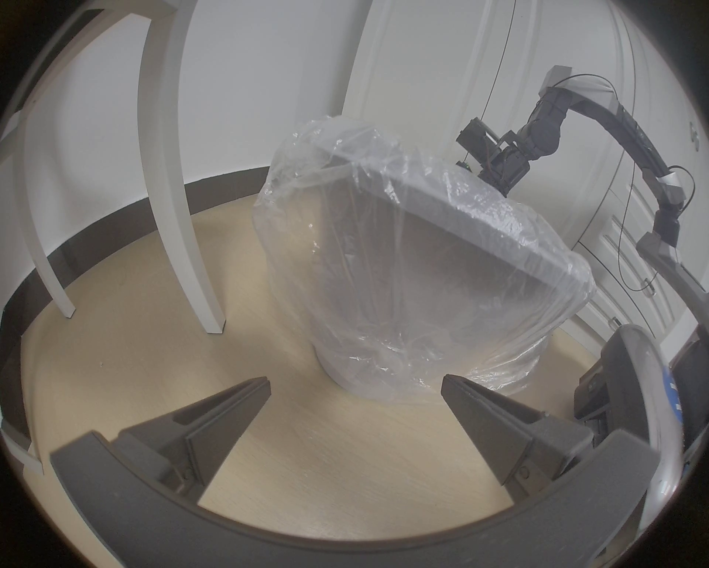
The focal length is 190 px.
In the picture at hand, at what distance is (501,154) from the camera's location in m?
0.219

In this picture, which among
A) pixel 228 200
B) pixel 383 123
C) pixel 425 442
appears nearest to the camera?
pixel 425 442

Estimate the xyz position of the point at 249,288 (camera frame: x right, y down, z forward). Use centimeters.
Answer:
(-18.2, 0.8, 30.8)

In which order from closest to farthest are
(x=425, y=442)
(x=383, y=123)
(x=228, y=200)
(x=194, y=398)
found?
1. (x=194, y=398)
2. (x=425, y=442)
3. (x=383, y=123)
4. (x=228, y=200)

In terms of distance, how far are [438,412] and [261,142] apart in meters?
0.834

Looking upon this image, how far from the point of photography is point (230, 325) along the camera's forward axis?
0.247 m

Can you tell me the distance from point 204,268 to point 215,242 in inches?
10.32

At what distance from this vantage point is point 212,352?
0.211 meters

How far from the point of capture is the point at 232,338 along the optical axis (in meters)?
0.233

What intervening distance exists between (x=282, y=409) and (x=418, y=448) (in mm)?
175

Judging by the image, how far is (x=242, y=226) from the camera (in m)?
0.443

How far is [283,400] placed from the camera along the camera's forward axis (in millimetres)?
196

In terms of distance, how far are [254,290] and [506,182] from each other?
1.486ft

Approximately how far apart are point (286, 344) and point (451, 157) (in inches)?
22.60

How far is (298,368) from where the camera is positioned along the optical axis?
231mm

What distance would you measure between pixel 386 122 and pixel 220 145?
482 mm

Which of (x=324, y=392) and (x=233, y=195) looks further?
(x=233, y=195)

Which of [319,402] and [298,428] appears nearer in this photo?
[298,428]

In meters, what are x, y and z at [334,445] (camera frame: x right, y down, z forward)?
(-0.022, 0.180, 0.174)

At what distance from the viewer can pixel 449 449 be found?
0.617 feet

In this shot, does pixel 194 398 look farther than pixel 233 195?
No

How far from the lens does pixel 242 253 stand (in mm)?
370

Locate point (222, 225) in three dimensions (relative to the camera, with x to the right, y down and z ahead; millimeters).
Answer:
(-347, -154, 430)
